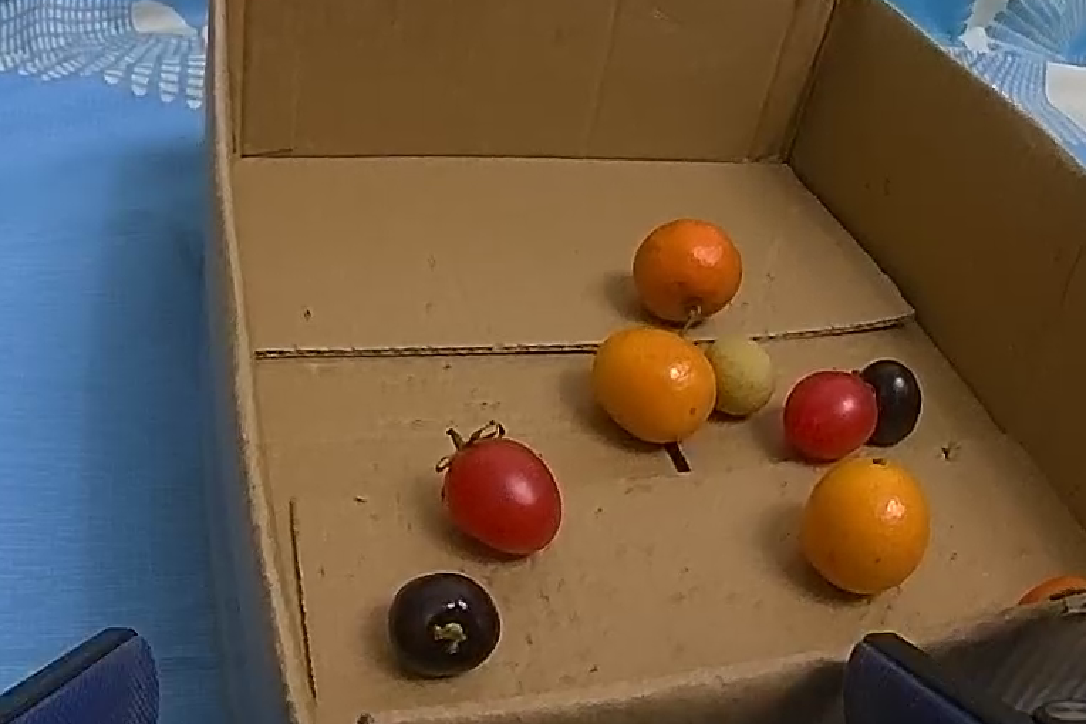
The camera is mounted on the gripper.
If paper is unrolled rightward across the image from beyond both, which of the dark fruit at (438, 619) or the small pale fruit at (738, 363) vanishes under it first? the dark fruit
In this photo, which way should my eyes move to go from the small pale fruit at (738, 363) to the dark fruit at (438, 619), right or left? left
